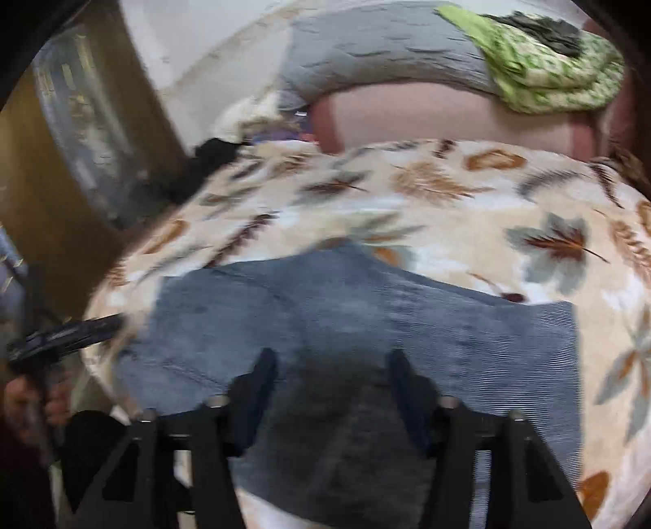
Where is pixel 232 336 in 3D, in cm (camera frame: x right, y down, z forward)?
(-8.6, 4.4, 20.8)

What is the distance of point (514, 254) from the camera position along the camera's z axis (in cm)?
22.1

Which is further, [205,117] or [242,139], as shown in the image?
[205,117]

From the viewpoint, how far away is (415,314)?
0.186 m

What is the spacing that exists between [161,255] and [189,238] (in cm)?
8.6

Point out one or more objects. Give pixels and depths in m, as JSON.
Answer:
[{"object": "denim", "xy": [366, 309], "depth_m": 0.209}]

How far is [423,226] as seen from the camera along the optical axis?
293 millimetres

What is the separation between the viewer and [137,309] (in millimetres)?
359

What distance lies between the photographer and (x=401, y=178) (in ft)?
1.284

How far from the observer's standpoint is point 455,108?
413mm

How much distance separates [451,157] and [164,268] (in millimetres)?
616

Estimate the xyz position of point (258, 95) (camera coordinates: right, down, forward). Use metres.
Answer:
(-0.238, -0.638, 0.627)

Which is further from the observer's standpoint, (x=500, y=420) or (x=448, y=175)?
(x=448, y=175)

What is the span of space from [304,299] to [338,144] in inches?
21.31

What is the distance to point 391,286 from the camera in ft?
0.728

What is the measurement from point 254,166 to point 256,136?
15.4 cm

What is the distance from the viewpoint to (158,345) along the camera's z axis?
21.7cm

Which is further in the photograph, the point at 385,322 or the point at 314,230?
the point at 314,230
